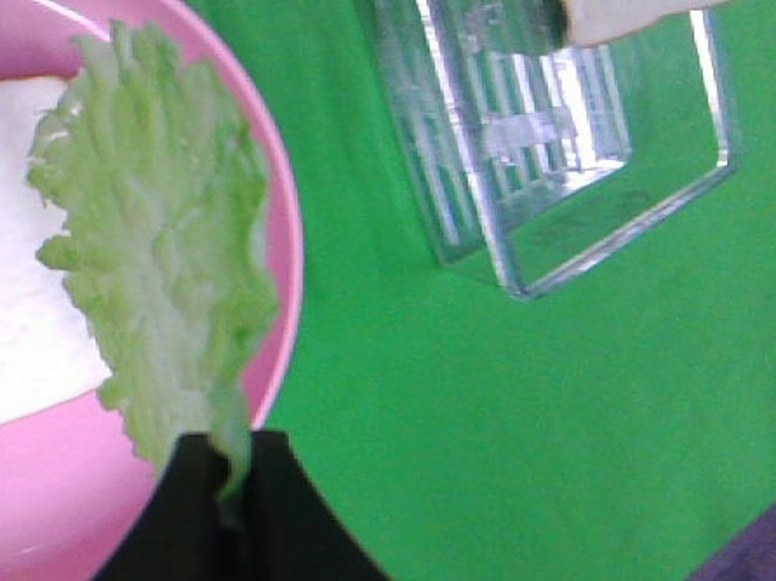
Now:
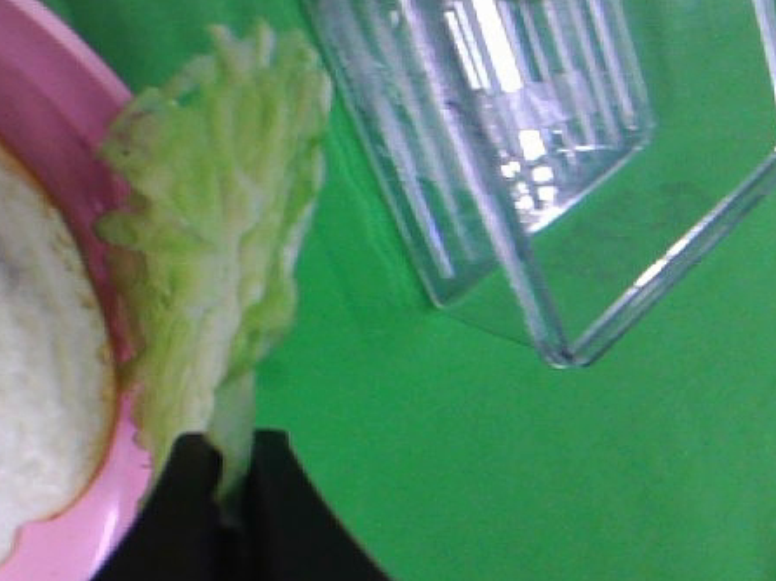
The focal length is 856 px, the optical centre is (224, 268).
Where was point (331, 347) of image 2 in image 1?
[367, 279]
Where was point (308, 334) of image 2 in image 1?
[352, 268]
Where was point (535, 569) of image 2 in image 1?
[508, 475]
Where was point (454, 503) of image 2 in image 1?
[448, 410]
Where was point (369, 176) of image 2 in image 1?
[405, 164]
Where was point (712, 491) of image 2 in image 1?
[665, 448]
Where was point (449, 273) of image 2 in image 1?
[455, 241]
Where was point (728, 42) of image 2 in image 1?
[684, 93]
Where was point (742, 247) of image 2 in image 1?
[704, 257]
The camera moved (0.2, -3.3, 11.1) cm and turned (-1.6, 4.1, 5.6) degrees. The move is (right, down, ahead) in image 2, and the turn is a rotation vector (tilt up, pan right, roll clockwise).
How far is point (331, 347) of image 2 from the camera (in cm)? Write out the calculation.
Match in image 1: (367, 279)
Lens distortion: small
Corrected for the turn = (367, 279) rotated by (1.6, -4.1, -5.6) degrees = (304, 244)
Disparity in y = 244 − 347 = -103 px
Pixels from centre = 244 − 268 = -24 px
Depth = (focal length × move down − pixels from centre × move ahead) / disparity = (856 × (-3.3) − (-24) × 11.1) / (-103) = (-2824.8 − (-266.4)) / (-103) = -2558.4 / (-103) = 24.8 cm
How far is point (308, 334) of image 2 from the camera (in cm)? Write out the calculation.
Match in image 1: (352, 268)
Lens distortion: small
Corrected for the turn = (352, 268) rotated by (1.6, -4.1, -5.6) degrees = (288, 235)
Disparity in y = 235 − 334 = -99 px
Pixels from centre = 235 − 268 = -33 px
Depth = (focal length × move down − pixels from centre × move ahead) / disparity = (856 × (-3.3) − (-33) × 11.1) / (-99) = (-2824.8 − (-366.3)) / (-99) = -2458.5 / (-99) = 24.8 cm
